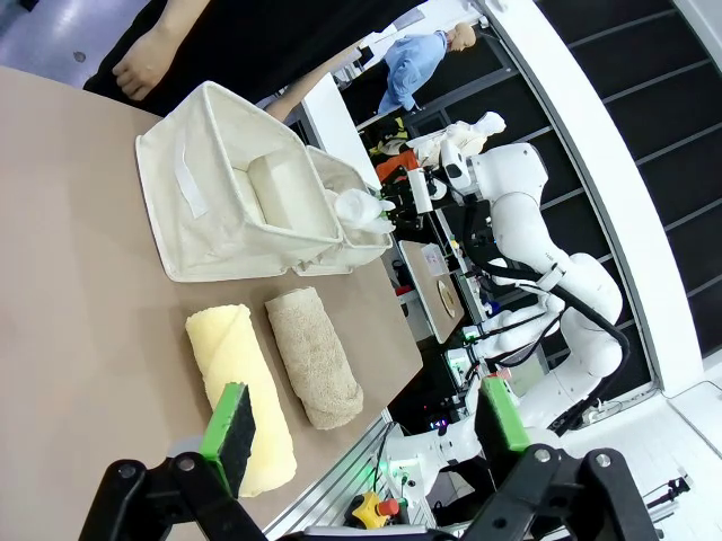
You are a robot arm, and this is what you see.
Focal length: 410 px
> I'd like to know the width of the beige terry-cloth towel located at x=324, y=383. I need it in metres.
Approx. 0.088 m.
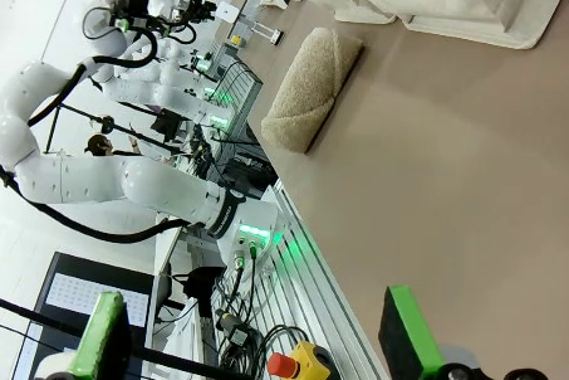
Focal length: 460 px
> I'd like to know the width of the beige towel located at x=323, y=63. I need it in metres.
Approx. 0.087 m.
